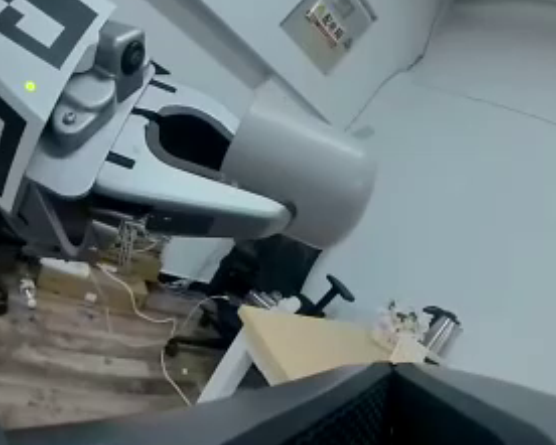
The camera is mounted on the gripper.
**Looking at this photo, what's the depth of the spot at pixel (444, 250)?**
approx. 134.2 cm

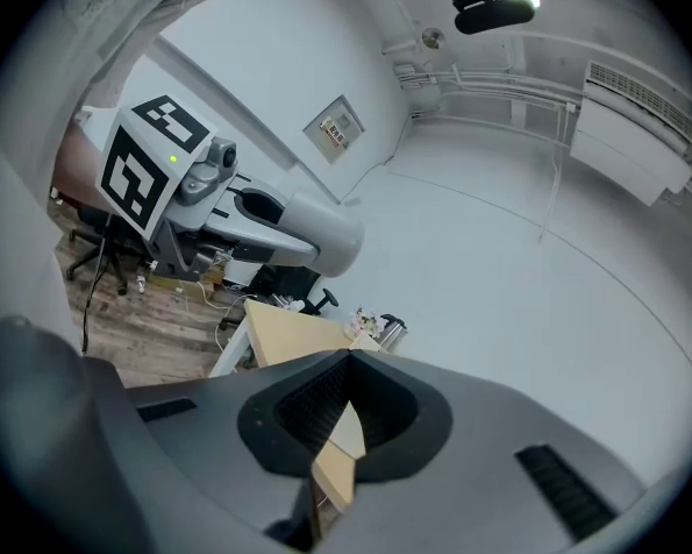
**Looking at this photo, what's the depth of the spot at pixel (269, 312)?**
approx. 54.9 cm

